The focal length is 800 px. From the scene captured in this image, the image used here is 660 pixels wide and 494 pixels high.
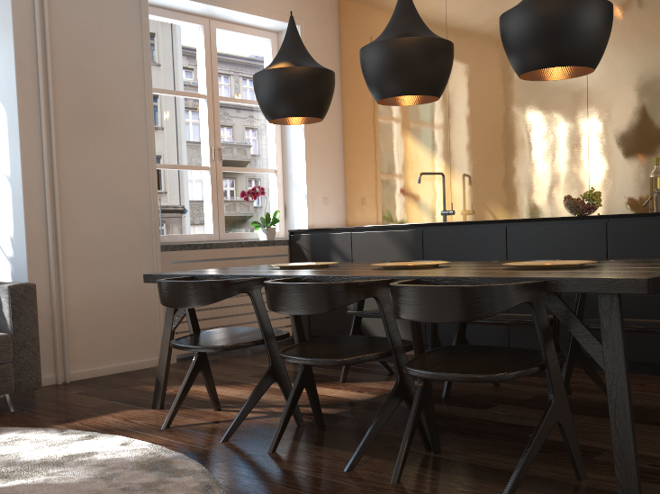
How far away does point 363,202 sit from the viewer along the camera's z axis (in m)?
6.59

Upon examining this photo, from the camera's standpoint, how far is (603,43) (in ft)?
9.71

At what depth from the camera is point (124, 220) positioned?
514 cm

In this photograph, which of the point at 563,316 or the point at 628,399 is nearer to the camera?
the point at 628,399

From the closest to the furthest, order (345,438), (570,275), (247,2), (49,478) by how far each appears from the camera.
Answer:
(570,275) → (49,478) → (345,438) → (247,2)

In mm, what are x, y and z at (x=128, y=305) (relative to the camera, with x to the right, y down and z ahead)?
(-1313, 381, 5141)

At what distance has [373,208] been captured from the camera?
653cm

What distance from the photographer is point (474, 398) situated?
3.94 m

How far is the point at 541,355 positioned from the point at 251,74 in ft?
202

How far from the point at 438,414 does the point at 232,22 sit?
12.3ft

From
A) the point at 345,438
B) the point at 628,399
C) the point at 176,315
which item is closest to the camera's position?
the point at 628,399

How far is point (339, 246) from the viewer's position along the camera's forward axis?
585 centimetres

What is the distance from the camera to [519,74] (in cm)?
306

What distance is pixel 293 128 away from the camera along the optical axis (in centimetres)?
645

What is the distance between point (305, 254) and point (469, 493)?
3704 millimetres

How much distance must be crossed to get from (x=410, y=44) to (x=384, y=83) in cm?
19

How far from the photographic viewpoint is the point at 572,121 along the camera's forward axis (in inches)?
211

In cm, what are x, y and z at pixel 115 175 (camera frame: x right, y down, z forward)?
(-137, -46, 510)

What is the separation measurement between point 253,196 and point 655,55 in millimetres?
2875

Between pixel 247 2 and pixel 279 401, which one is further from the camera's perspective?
pixel 247 2

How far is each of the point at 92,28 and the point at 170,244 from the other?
1553mm

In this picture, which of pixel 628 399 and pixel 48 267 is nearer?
pixel 628 399

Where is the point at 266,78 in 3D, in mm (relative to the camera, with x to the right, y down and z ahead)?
(-303, -804, 3848)
